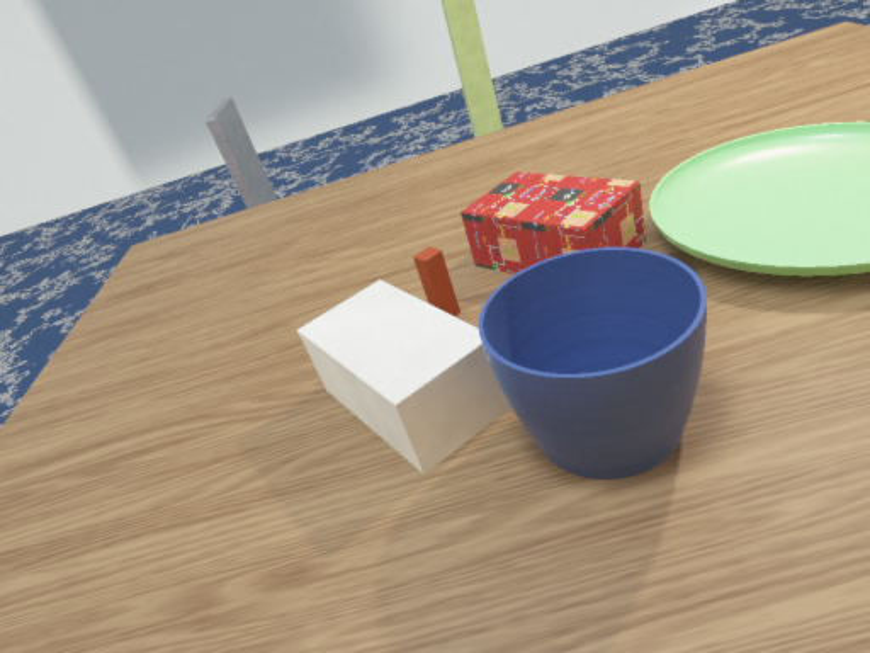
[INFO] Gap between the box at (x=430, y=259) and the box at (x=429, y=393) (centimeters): 3.8
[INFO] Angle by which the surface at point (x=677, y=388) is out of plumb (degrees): 7
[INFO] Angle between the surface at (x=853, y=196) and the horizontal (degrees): 0
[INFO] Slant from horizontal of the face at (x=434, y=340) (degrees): 0
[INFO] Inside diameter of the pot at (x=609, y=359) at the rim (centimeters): 12.8
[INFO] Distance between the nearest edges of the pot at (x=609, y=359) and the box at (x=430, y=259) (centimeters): 14.0
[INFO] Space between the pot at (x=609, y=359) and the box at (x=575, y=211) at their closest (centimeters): 10.3
